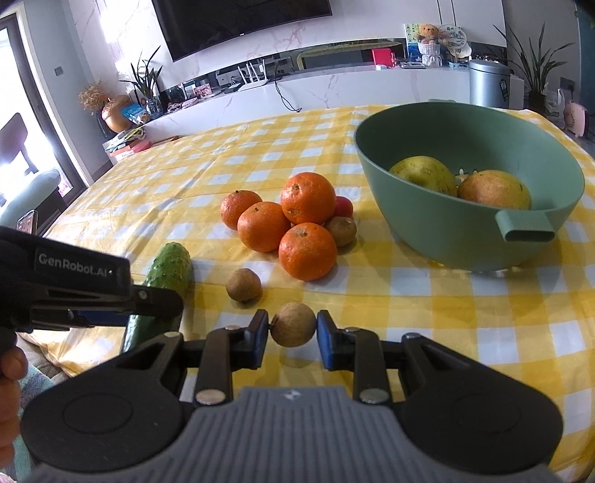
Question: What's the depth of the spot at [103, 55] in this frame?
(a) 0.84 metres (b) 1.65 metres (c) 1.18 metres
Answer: b

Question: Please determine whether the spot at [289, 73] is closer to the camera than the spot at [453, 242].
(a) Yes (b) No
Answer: b

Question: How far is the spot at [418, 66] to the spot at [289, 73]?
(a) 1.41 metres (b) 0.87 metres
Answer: b

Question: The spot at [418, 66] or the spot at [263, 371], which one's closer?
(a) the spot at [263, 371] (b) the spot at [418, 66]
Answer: a

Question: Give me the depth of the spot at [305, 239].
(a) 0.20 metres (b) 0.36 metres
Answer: a

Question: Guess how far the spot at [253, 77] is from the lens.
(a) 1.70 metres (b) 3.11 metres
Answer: a

